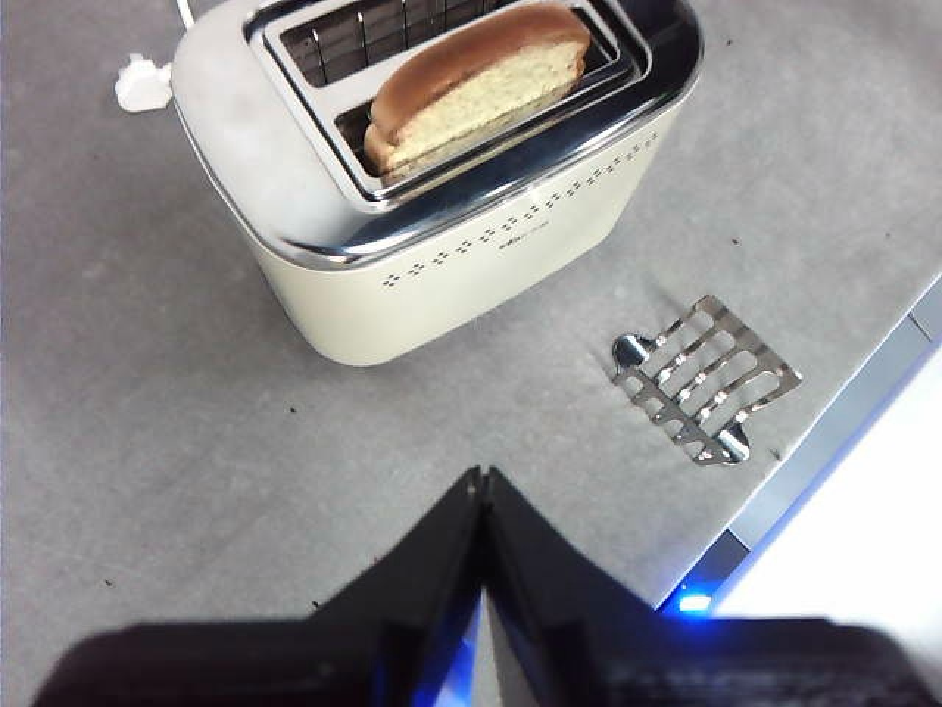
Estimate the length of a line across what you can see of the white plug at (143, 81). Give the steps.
Physical size ≈ 3.8 cm
Edges: (143, 58), (143, 112)
Apparent size = 112 − 58 = 54 px
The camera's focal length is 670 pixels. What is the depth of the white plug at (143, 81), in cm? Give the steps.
Distance from the camera = focal length × physical size ÷ apparent size = 670 × 3.8 ÷ 54 = 47.1 cm
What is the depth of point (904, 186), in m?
0.543
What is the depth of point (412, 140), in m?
0.292
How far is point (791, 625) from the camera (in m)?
0.057
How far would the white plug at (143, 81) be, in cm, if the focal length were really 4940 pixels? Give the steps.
Distance from the camera = focal length × physical size ÷ apparent size = 4940 × 3.8 ÷ 54 = 347.6 cm
